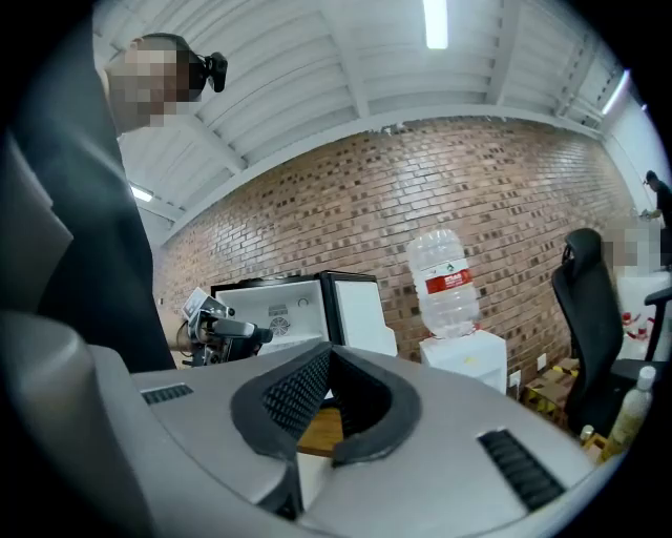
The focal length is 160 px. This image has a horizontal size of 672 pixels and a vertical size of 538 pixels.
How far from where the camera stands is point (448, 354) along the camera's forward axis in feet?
1.50

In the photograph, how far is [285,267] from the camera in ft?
3.66

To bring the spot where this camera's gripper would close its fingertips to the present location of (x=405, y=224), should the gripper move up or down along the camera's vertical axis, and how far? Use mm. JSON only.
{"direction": "up", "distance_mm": 303}

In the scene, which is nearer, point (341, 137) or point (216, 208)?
point (341, 137)

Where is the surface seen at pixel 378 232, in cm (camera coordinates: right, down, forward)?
(27.7, -19.9, 96.3)

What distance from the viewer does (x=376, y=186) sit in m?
1.03

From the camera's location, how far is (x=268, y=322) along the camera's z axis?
0.68m

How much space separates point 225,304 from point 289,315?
291mm

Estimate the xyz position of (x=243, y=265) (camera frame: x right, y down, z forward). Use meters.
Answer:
(-0.792, 0.009, 1.254)

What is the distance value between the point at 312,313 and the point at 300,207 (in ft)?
2.74

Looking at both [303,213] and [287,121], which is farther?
[287,121]

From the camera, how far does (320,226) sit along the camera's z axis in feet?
3.59

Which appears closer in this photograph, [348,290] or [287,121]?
[348,290]

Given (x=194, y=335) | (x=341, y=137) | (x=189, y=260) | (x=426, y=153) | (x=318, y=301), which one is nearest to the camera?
(x=194, y=335)

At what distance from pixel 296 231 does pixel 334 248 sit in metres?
0.34

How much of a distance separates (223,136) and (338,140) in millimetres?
1340

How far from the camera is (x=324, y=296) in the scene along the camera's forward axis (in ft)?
1.80

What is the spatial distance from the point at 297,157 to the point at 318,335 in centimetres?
155.2

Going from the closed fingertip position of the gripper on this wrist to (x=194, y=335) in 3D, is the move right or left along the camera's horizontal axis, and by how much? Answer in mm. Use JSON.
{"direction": "left", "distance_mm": 245}

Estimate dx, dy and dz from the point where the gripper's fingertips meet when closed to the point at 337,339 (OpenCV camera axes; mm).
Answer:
(17, 199, 388)

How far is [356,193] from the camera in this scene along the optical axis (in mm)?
1065

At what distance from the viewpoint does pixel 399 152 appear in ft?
3.38

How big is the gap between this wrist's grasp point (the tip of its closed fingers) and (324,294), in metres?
0.45

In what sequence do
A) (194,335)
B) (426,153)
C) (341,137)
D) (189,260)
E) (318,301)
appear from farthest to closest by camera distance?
(189,260) → (341,137) → (426,153) → (318,301) → (194,335)

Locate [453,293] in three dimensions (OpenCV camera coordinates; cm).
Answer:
(46.2, 11.5, 52.4)

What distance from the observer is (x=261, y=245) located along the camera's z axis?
1.23 m

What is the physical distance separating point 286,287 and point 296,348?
499 millimetres
